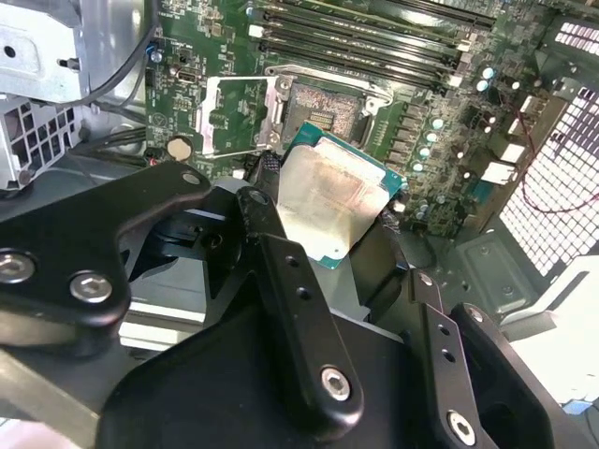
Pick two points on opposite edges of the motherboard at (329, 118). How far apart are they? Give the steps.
Real span ~ 29.5 cm
Edge pixels: (148, 118), (512, 118)
Span in the image = 512 - 148 = 364 px
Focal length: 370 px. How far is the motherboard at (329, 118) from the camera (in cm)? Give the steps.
Distance = focal length * real span / span in the image = 370 * 29.5 / 364 = 30.0 cm
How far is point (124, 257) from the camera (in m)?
0.083
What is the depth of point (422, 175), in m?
0.333
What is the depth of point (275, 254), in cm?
8.5
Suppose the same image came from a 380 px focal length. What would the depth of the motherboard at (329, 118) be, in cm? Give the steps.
Distance = focal length * real span / span in the image = 380 * 29.5 / 364 = 30.8 cm
